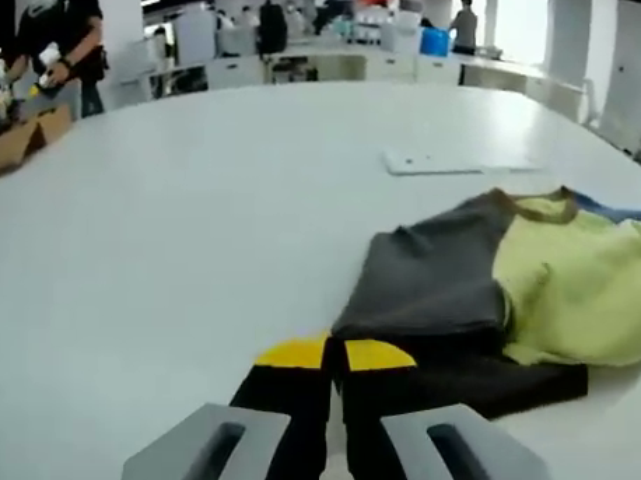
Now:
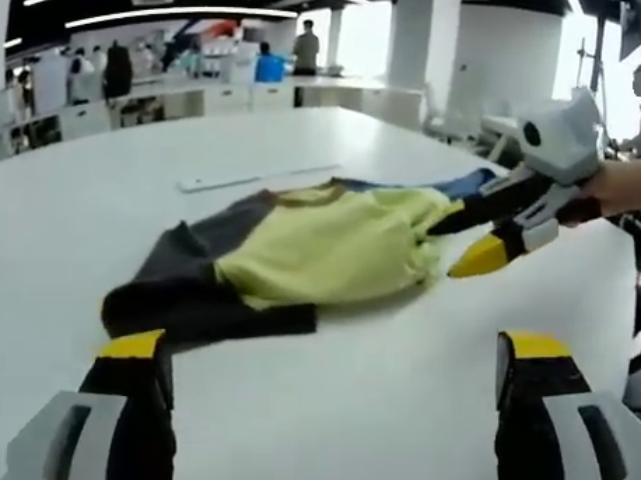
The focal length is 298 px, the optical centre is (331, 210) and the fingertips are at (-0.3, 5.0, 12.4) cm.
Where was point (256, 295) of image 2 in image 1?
[522, 344]
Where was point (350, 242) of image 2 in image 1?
[621, 287]
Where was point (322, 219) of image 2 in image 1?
[591, 247]
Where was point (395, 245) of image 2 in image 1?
out of view
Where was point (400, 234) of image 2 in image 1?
out of view
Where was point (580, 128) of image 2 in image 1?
out of view
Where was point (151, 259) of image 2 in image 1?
[373, 269]
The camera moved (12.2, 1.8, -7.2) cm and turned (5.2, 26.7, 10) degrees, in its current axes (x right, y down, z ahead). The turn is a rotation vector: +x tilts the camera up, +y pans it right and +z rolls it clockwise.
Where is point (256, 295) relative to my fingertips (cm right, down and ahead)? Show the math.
In image 1: (522, 344)
Lens distortion: too large to triangulate
Estimated depth ≈ 22.7 cm
Right of the camera ≈ -6.0 cm
Down from the camera ≈ 6.9 cm
Offset = (right, down, depth) − fingertips = (-6.0, 6.9, 22.7) − (-0.3, 5.0, 12.4) = (-5.7, 1.9, 10.3) cm
Is that point where the fingertips would close? no
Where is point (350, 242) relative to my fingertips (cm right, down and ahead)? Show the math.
In image 1: (621, 287)
Lens distortion: too large to triangulate
Estimated depth ≈ 26.7 cm
Right of the camera = (x − centre x) × depth ÷ focal length = (350 − 331) × 26.7 ÷ 298 = 1.7 cm
Down from the camera = (y − centre y) × depth ÷ focal length = (242 − 210) × 26.7 ÷ 298 = 2.9 cm
Offset = (right, down, depth) − fingertips = (1.7, 2.9, 26.7) − (-0.3, 5.0, 12.4) = (2.0, -2.1, 14.3) cm
Is that point where the fingertips would close? no
